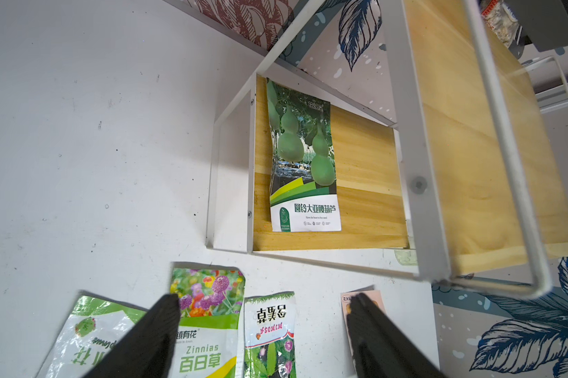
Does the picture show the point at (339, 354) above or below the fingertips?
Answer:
Below.
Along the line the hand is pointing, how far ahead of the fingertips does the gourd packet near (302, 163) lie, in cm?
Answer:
20.2 cm.
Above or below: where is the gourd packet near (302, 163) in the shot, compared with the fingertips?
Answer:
Above.
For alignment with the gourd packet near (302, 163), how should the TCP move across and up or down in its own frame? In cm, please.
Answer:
Right: 4.8 cm / down: 3.4 cm.
